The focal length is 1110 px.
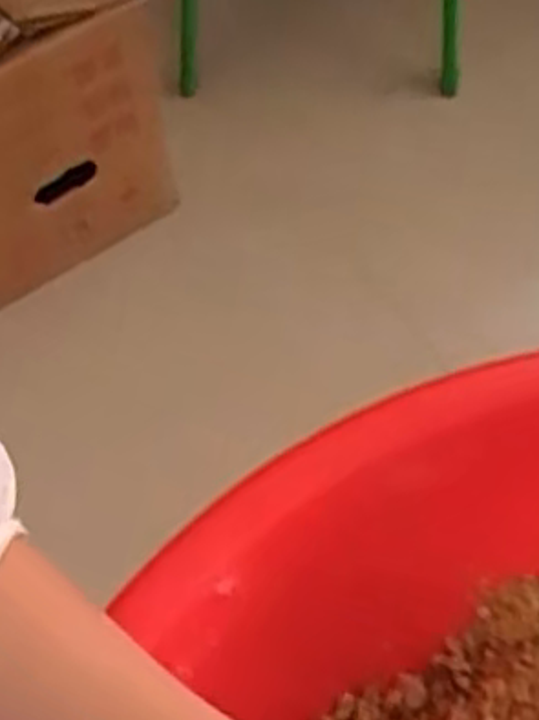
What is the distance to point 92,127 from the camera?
136.5 centimetres

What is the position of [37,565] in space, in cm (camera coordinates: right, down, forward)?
(-8.7, 7.7, 41.3)

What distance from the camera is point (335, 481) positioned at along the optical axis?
0.478 meters

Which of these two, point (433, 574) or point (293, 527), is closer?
point (293, 527)

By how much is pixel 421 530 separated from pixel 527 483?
0.055m

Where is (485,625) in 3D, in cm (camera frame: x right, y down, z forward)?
(11.1, 13.7, 57.9)

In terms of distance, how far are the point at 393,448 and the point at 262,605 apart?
89 mm

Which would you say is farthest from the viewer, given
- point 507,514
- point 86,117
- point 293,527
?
point 86,117

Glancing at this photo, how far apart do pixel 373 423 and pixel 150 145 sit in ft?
3.195

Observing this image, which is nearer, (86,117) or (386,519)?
(386,519)

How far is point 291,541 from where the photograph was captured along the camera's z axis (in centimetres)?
47.8

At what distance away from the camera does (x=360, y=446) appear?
48.1cm

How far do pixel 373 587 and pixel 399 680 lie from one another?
0.276ft

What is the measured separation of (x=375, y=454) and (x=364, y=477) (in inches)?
0.45

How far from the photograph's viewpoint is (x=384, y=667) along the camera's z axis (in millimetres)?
568

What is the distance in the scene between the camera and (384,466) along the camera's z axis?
0.491 meters

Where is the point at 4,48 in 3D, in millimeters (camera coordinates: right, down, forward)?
(-288, -338, 1199)

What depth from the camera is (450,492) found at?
0.516m

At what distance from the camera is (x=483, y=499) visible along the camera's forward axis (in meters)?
0.529

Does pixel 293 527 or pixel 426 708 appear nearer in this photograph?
pixel 293 527

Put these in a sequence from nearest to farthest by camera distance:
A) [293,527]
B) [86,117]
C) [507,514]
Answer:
1. [293,527]
2. [507,514]
3. [86,117]

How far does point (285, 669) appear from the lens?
0.510 metres

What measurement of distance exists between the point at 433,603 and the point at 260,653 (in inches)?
4.45
